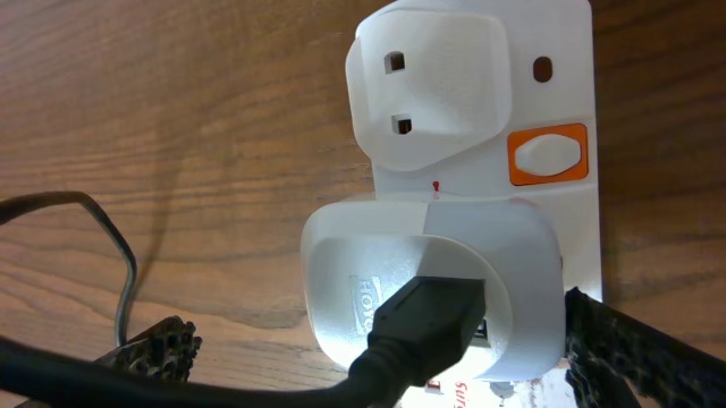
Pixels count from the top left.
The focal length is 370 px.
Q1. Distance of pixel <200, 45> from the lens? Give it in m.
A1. Roughly 0.173 m from the viewpoint.

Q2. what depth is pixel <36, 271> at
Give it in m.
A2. 0.271 m or so.

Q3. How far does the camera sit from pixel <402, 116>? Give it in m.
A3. 0.112 m, roughly.

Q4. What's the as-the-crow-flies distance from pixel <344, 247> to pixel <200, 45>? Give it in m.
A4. I get 0.136 m.

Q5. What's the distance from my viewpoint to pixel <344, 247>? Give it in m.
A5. About 0.095 m.

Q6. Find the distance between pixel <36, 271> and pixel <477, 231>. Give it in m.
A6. Roughly 0.329 m in a straight line.

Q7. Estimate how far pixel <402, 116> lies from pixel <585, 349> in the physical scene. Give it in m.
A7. About 0.076 m, straight-line.

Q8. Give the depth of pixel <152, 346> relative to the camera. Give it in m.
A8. About 0.079 m from the camera.

